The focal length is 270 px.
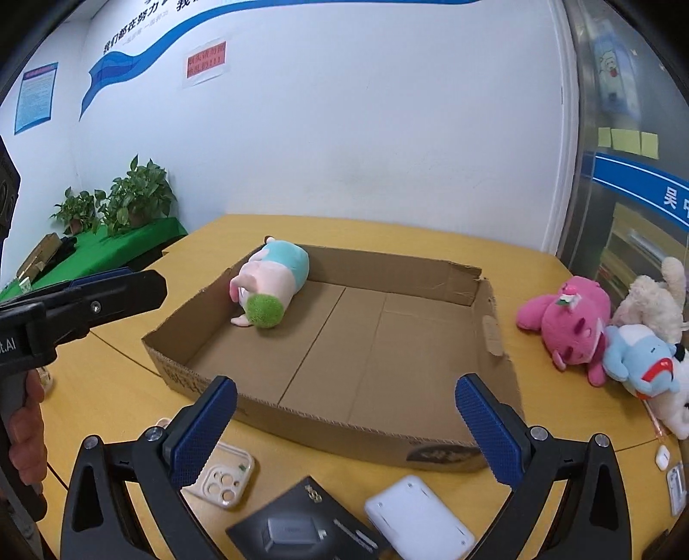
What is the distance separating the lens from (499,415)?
0.073 m

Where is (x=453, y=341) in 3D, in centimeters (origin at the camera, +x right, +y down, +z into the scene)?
(17.4, 6.9, 39.7)

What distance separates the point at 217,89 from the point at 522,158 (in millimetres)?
1163

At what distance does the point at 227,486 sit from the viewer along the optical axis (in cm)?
20.7

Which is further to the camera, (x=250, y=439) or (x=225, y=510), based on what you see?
(x=250, y=439)

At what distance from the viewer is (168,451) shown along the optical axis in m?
0.055

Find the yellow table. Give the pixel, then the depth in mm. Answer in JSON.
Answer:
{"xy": [129, 379], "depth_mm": 309}

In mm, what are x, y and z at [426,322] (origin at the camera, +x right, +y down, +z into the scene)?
(141, 41, 437)

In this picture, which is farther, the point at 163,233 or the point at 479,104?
the point at 163,233

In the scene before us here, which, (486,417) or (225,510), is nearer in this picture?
(486,417)

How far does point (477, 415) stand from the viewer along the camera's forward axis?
84 mm

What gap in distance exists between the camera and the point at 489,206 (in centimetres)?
77.4

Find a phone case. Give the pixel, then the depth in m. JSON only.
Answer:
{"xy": [226, 476], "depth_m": 0.218}

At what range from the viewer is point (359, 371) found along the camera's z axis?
13.76 inches

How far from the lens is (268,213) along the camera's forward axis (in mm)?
997

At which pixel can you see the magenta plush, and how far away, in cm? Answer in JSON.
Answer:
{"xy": [569, 325], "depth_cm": 30.9}

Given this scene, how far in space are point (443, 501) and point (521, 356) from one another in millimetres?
282

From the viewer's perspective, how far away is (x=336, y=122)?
2.441ft

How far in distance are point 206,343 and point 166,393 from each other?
4.32 inches

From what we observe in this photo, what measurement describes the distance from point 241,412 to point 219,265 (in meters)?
0.471
